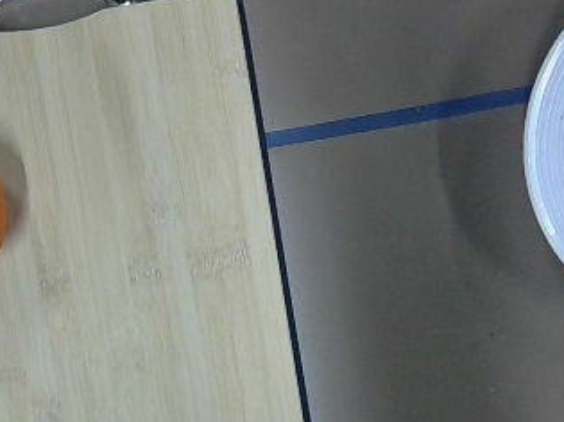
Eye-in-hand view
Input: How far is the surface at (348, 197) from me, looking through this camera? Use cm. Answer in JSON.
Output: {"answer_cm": 52.3}
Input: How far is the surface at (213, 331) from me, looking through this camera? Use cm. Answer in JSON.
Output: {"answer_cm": 52.1}
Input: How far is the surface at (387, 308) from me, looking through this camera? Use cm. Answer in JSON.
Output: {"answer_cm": 53.0}
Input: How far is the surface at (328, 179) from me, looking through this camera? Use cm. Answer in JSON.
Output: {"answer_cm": 52.2}
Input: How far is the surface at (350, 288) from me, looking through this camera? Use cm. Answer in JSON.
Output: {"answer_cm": 52.9}
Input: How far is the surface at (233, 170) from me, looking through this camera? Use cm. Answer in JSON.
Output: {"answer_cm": 51.2}
